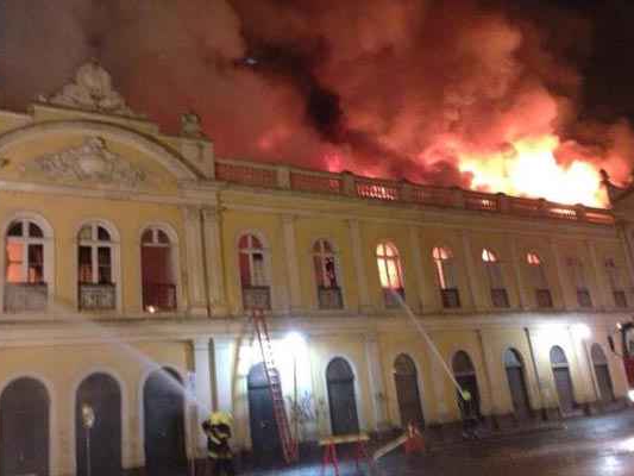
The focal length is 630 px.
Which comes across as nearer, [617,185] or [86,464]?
[86,464]

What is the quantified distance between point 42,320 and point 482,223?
671 inches

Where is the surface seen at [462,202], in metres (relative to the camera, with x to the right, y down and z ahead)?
(5.83, -1.41, 25.47)

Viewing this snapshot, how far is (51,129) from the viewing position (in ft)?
54.5

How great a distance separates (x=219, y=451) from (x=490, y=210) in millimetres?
16764

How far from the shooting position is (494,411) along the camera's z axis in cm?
2296

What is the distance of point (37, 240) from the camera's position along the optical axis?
16030mm

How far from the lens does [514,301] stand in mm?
25396

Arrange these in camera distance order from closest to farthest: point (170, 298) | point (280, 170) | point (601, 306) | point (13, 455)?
point (13, 455) < point (170, 298) < point (280, 170) < point (601, 306)

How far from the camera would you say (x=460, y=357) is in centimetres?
2307

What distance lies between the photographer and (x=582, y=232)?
2919 centimetres

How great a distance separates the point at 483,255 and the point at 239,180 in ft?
35.4

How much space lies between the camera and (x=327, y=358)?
1987cm

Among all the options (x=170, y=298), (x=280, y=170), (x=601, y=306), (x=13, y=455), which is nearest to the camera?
(x=13, y=455)

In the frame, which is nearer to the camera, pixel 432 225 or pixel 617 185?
pixel 432 225

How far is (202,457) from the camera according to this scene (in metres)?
16.6

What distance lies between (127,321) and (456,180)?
22.7 meters

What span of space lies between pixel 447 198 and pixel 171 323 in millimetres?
12958

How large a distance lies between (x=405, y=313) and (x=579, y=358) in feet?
30.1

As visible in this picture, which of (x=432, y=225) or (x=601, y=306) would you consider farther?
(x=601, y=306)

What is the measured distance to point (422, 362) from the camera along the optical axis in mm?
21960

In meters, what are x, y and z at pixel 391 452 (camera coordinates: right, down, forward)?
(2.13, 6.11, 17.98)

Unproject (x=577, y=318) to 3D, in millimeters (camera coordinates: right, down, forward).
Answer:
(11028, 3400, 26906)
